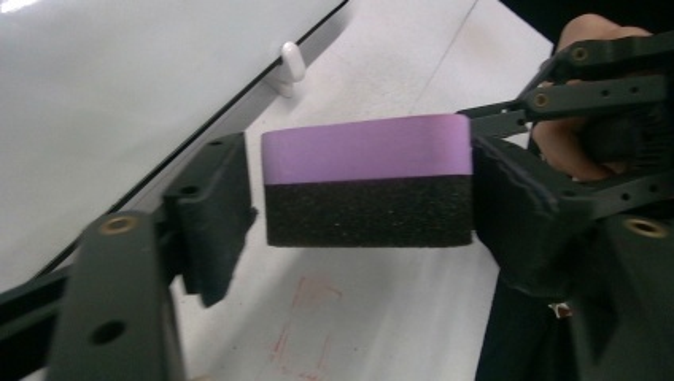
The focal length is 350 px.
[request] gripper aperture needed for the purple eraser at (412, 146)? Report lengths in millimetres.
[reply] 14 mm
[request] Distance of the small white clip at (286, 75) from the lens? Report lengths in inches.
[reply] 8.0 in
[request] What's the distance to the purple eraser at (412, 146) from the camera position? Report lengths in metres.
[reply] 0.088 m
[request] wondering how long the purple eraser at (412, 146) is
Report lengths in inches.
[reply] 2.2 in
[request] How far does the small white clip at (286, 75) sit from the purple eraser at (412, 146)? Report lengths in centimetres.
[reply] 13.8 cm
